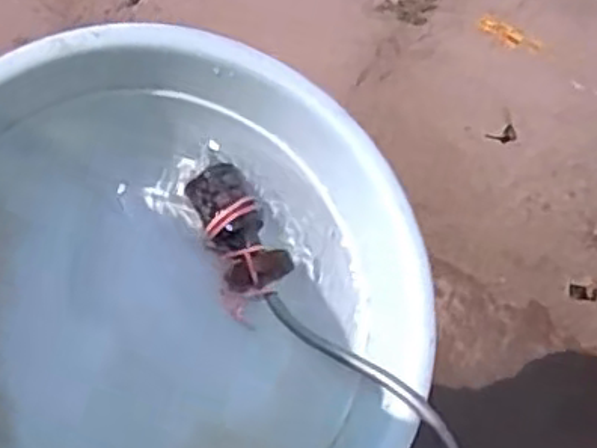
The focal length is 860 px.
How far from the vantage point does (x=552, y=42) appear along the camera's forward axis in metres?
1.68

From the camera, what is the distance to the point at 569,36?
1.68 m

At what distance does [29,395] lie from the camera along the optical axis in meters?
0.64

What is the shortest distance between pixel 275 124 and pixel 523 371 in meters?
0.98

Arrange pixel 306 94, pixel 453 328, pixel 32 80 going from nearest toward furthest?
1. pixel 32 80
2. pixel 306 94
3. pixel 453 328

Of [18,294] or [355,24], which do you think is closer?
[18,294]

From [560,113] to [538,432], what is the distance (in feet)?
1.85

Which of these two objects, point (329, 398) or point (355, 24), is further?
point (355, 24)

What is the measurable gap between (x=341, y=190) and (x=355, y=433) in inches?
7.00

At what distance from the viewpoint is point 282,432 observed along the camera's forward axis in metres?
0.67

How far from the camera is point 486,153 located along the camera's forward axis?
1595 millimetres

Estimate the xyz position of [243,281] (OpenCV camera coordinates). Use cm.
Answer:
(-4.3, 4.4, 66.5)

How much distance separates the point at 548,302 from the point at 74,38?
1.14 m

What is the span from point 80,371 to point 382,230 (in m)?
0.25

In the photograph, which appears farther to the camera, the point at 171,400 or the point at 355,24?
the point at 355,24

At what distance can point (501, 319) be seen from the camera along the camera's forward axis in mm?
1504

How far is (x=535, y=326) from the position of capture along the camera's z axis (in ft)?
4.97

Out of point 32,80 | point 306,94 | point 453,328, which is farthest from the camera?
point 453,328

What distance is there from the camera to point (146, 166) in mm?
681

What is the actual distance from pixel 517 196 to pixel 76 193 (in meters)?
1.06

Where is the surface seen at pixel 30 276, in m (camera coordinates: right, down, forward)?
(-0.206, 0.041, 0.648)

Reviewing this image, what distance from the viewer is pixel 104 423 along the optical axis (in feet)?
2.14

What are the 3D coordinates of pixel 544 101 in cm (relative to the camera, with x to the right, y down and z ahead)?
(44.9, -22.7, 162.0)
